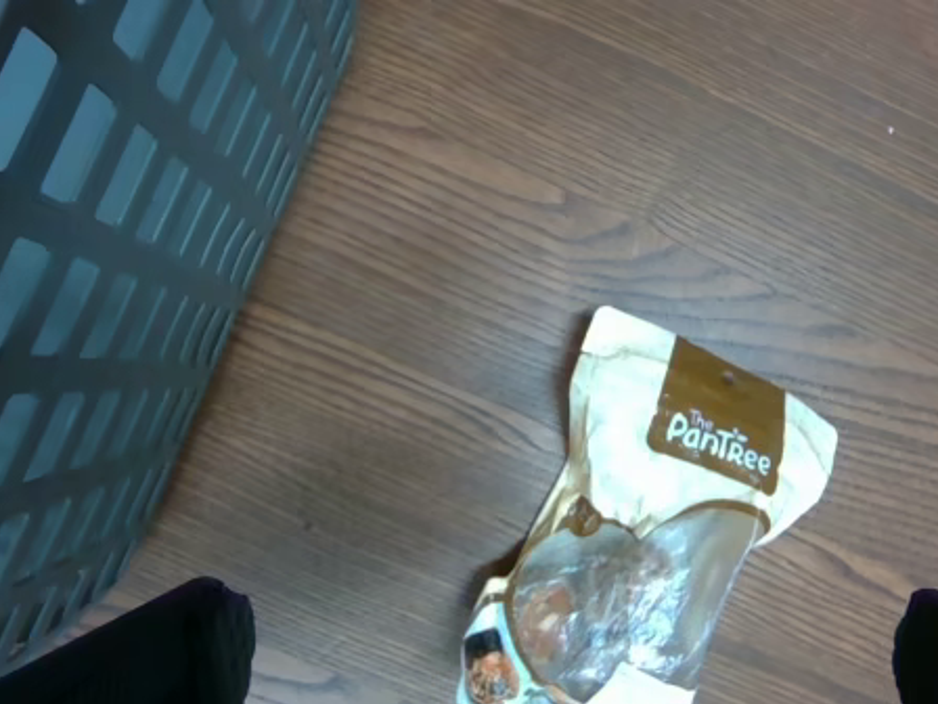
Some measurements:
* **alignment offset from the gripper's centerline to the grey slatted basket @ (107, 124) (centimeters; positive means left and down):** [+11.0, -5.6]
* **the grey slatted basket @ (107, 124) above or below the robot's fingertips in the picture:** above
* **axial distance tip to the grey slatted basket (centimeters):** 10.1
